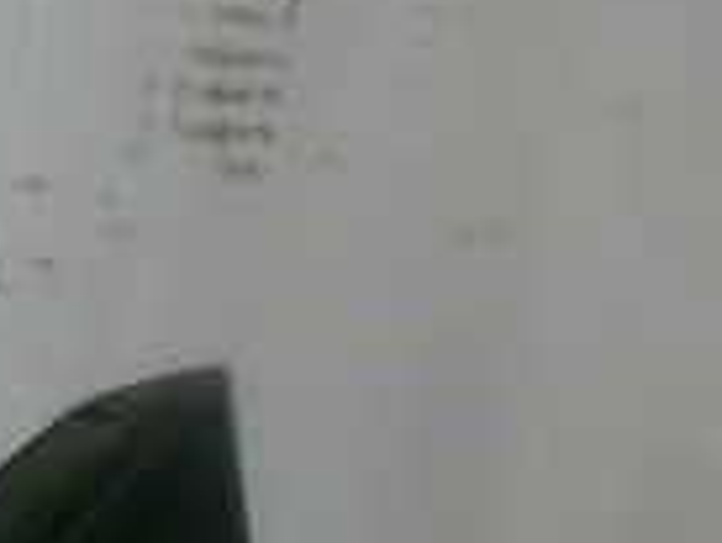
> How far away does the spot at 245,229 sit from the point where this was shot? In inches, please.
13.5 inches
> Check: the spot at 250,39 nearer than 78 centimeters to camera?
yep
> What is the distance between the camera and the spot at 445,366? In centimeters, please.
33.0 centimeters
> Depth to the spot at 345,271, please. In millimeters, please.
337 millimeters
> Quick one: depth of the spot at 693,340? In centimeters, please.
31.9 centimeters
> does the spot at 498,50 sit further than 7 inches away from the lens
yep
